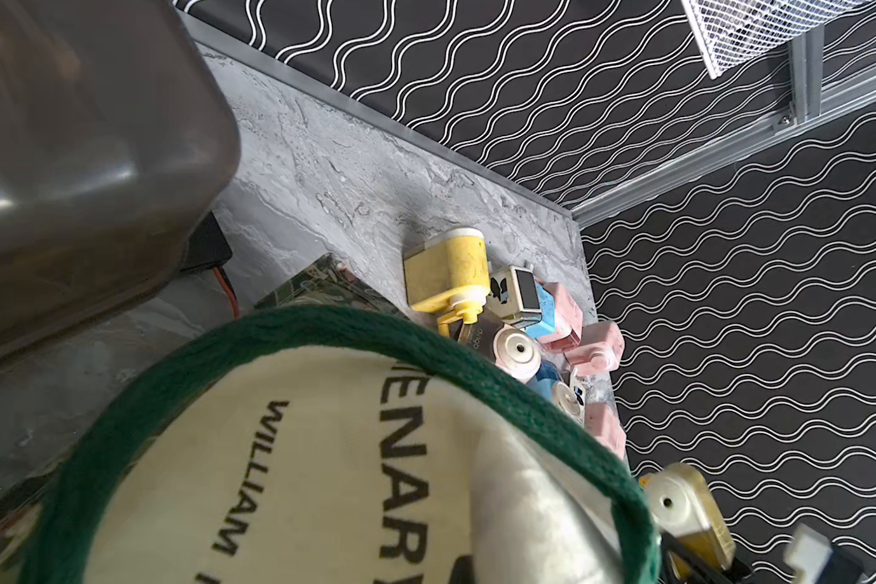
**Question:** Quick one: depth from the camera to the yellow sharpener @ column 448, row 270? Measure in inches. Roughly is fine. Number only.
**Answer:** 16

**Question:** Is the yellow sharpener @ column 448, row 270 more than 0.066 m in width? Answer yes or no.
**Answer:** yes

